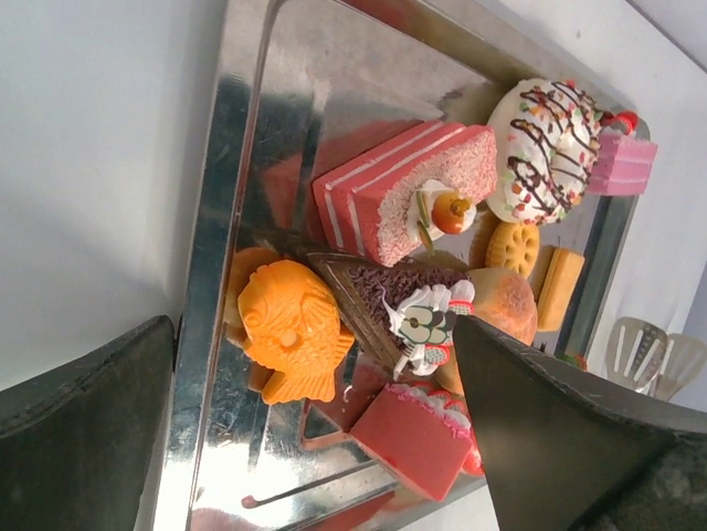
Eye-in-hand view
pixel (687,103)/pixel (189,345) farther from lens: pixel (687,103)
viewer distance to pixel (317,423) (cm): 20
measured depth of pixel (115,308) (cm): 13
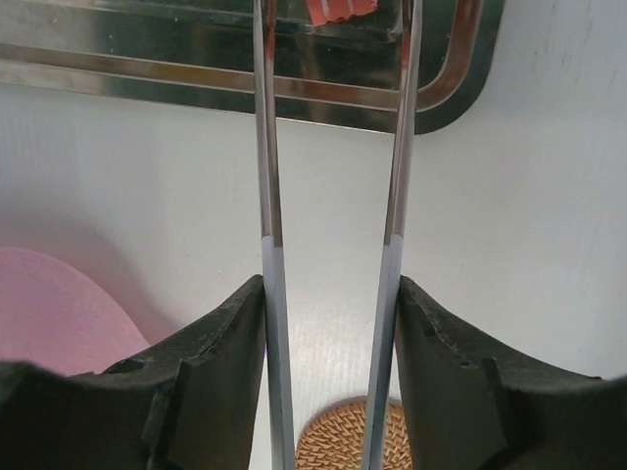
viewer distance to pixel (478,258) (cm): 22
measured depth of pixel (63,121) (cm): 24
